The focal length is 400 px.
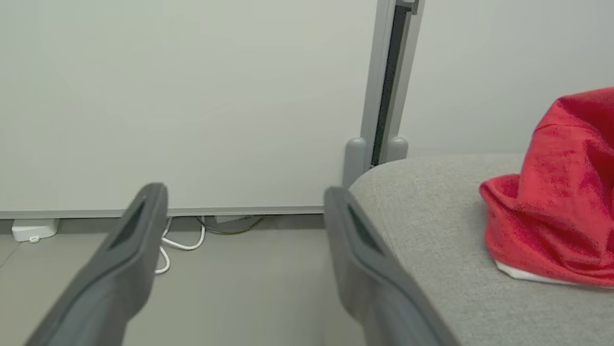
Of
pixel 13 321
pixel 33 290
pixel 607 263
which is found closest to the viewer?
pixel 607 263

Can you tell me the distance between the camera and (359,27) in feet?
2.222

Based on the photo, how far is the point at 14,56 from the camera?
616 millimetres

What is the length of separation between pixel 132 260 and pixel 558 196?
31.2 centimetres

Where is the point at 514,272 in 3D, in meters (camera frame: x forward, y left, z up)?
(0.315, -0.152, -0.074)

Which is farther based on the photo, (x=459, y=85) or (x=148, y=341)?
(x=459, y=85)

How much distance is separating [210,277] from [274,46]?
450 millimetres

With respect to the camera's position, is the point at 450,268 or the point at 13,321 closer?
the point at 450,268

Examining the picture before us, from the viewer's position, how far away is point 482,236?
0.359 meters

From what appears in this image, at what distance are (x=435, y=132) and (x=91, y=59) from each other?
64.1 cm

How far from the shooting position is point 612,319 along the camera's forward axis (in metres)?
0.281

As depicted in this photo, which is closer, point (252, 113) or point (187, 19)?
point (187, 19)

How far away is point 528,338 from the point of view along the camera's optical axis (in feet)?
0.896

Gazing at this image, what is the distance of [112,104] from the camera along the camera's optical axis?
684 mm

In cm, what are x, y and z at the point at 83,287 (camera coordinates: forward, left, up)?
(6.8, 4.1, -2.1)

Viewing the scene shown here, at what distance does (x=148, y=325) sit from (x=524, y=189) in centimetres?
60.4

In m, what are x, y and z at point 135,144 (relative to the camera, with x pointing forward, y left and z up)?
(0.732, 0.330, 0.054)

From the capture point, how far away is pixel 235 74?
0.688 metres

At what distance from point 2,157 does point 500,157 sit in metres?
0.852

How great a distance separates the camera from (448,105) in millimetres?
770

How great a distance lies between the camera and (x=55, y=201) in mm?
773

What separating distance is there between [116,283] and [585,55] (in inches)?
34.24

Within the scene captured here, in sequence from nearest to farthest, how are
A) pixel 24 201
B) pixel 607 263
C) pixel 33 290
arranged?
pixel 607 263 → pixel 33 290 → pixel 24 201
